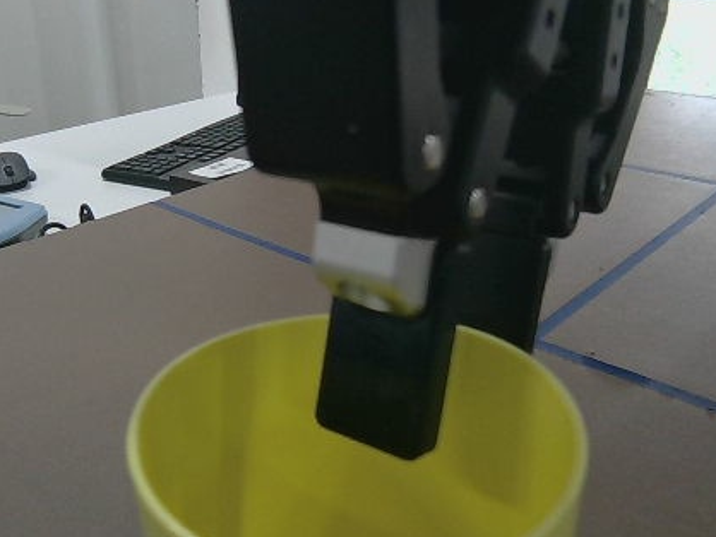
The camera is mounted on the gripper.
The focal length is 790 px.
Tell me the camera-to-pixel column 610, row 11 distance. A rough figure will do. ~18 cm
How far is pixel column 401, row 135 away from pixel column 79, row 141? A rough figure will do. ~129 cm
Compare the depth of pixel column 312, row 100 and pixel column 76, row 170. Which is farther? Pixel column 76, row 170
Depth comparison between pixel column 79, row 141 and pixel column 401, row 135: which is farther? Pixel column 79, row 141
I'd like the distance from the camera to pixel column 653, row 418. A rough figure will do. ~45 cm
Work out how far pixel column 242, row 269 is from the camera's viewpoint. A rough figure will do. ~61 cm
